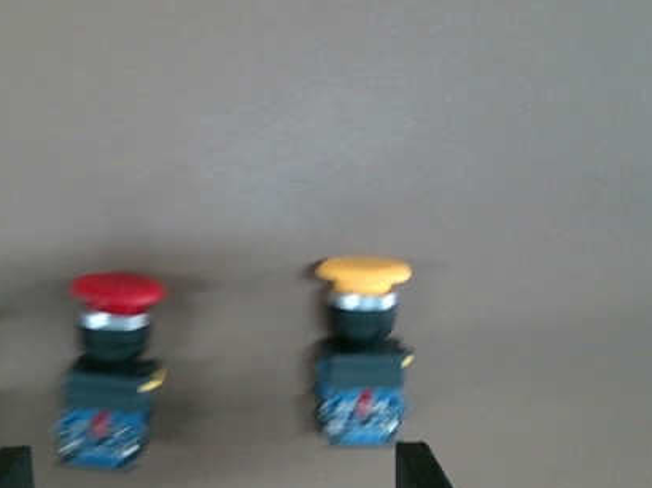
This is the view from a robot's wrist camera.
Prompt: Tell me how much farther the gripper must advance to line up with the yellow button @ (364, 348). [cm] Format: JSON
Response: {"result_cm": 10.3}

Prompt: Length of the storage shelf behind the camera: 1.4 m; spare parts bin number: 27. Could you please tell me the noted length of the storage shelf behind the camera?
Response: 1.4 m

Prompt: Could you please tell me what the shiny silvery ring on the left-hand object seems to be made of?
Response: Metal, by its look

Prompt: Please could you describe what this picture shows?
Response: Two push-button switches, one with a red cap and one with a yellow cap, both with dark bodies and blue lower parts, lie on a plain grey surface, with dark gripper tips at the bottom edge.

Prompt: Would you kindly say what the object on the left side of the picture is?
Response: It looks like a push-button switch with a red mushroom-shaped cap.

